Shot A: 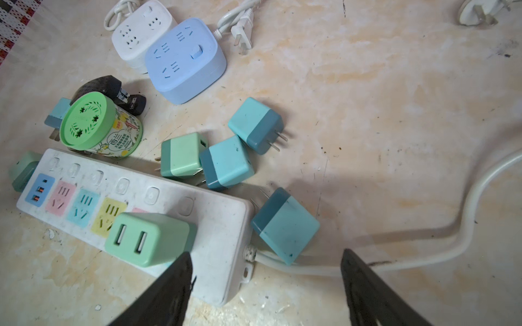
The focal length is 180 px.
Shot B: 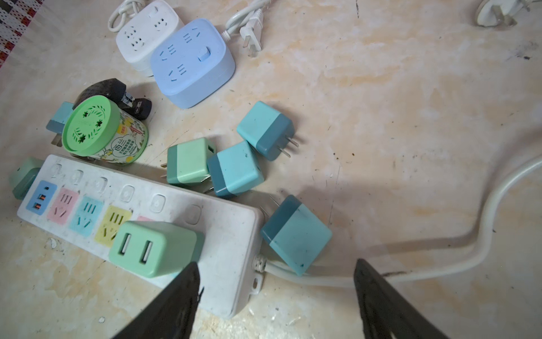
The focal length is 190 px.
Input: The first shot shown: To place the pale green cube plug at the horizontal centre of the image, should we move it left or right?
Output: right
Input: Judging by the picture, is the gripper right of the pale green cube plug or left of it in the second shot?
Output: right
